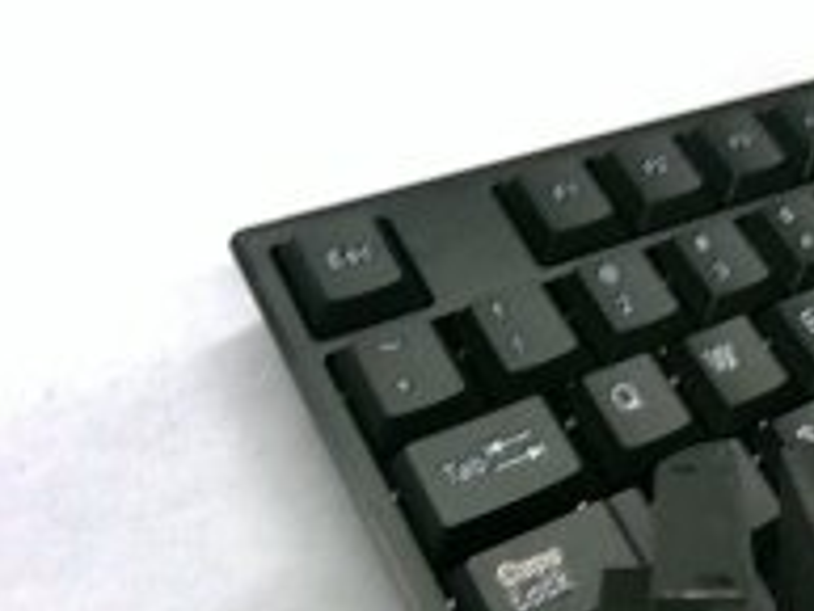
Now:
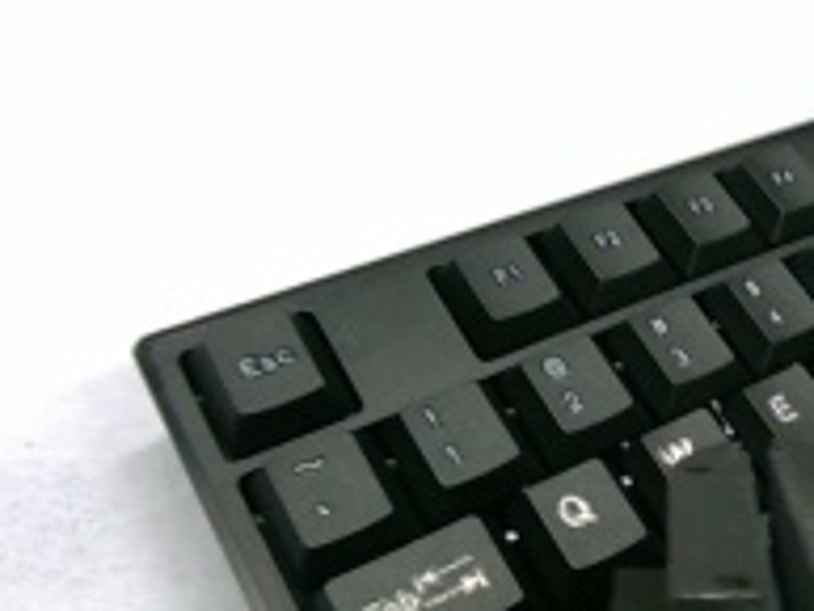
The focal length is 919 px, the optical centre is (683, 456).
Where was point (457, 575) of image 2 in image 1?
[523, 445]
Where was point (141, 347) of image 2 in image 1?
[235, 240]
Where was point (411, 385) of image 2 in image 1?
[479, 284]
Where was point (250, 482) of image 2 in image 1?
[336, 360]
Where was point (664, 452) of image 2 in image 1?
[707, 354]
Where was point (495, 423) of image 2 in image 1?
[556, 319]
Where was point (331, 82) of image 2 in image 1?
[393, 23]
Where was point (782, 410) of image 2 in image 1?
[812, 323]
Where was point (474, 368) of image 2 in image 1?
[535, 272]
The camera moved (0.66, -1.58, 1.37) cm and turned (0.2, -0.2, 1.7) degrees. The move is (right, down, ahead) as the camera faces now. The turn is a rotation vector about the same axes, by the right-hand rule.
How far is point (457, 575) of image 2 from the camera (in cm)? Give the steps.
Same point in image 1: (523, 445)
Lens distortion: small
With the camera's turn undone = (523, 445) rotated by (-0.2, 0.2, -1.7) degrees = (526, 453)
Parallax in y = 453 - 575 = -122 px
Pixels from centre = 453 - 456 = -3 px
Depth = (focal length * move down - pixels from centre * move ahead) / parallax = (919 * (-1.58) - (-3) * 1.37) / (-122) = (-1452.02 - (-4.11)) / (-122) = -1447.91 / (-122) = 11.9 cm
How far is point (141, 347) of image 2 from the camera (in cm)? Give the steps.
Same point in image 1: (235, 240)
Lens distortion: small
With the camera's turn undone = (235, 240) rotated by (-0.2, 0.2, -1.7) degrees = (233, 257)
Parallax in x = 233 - 141 = 92 px
Pixels from centre = 233 - 683 = -450 px
Depth = (focal length * move right - pixels from centre * move ahead) / parallax = (919 * 0.66 - (-450) * 1.37) / 92 = (606.54 - (-616.5)) / 92 = 1223.04 / 92 = 13.3 cm
